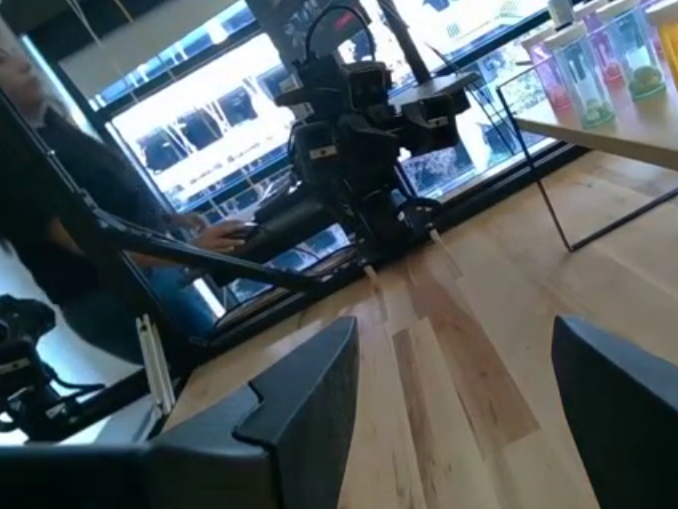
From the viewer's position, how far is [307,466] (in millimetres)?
71

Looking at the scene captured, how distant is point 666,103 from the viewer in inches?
11.19

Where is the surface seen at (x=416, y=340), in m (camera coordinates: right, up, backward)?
(0.079, -0.086, -0.519)

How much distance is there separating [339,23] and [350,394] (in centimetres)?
116.0

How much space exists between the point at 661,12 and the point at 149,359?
0.730 metres

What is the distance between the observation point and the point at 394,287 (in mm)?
673

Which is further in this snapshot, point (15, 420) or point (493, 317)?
point (15, 420)

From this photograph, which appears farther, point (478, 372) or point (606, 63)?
point (478, 372)

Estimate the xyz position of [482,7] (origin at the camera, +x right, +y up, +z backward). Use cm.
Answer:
(98.8, 170.9, -344.6)

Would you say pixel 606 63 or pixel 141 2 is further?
pixel 141 2

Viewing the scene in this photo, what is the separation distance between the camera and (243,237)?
1170 millimetres

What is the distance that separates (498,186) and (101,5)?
11.178ft

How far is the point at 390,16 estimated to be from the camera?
142.9cm

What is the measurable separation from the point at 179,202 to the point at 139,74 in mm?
877

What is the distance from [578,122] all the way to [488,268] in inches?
9.97

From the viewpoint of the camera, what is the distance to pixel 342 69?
608 mm

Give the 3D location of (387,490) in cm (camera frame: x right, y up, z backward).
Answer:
(3.5, -16.3, -35.9)

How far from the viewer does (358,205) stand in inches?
29.59

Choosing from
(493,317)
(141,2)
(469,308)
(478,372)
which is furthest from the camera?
(141,2)

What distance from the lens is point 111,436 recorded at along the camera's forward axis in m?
0.755

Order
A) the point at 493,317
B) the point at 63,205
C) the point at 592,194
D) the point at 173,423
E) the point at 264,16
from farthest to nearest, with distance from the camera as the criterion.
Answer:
the point at 264,16 → the point at 63,205 → the point at 173,423 → the point at 592,194 → the point at 493,317

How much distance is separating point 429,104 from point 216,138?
330.4 centimetres

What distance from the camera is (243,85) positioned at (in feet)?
11.751
